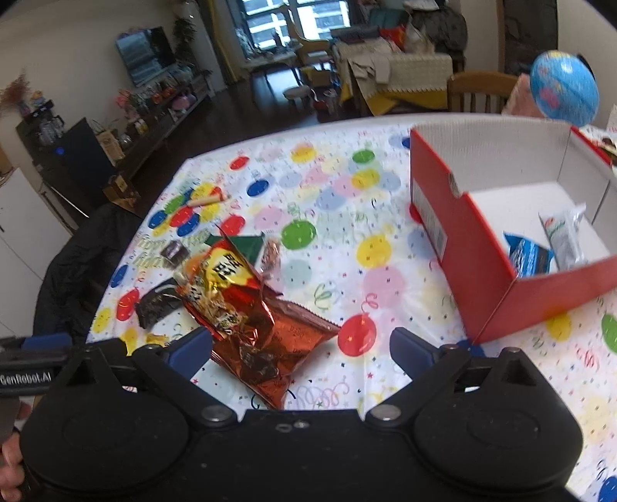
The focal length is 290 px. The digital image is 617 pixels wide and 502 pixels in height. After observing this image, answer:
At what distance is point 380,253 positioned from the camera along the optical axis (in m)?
0.312

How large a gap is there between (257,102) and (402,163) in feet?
10.422

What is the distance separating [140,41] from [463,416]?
4.195 metres

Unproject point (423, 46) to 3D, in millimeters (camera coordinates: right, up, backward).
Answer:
(819, 1475, -1414)

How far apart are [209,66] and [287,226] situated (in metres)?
4.672

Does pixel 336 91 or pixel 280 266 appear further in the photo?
pixel 336 91

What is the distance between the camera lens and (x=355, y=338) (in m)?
0.259

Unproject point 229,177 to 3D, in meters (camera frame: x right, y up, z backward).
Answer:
(-0.134, 0.157, -0.497)

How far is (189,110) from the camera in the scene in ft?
10.296

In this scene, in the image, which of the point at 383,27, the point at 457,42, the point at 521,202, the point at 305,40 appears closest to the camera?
the point at 521,202

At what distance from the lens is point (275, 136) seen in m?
0.563

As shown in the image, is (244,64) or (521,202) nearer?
(521,202)

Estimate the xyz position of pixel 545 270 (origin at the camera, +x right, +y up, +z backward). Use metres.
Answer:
(0.234, -0.007, -0.203)

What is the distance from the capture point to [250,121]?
8.568ft

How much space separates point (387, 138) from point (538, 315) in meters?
0.390

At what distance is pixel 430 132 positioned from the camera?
0.276m

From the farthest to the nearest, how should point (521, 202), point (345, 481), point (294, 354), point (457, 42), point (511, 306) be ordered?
point (457, 42) → point (521, 202) → point (294, 354) → point (511, 306) → point (345, 481)

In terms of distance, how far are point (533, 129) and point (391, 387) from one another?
0.366 m

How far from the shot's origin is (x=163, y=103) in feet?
8.777

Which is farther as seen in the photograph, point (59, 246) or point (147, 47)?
point (147, 47)

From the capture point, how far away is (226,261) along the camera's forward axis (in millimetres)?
272

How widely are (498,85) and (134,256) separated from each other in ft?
3.453

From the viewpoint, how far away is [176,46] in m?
3.033
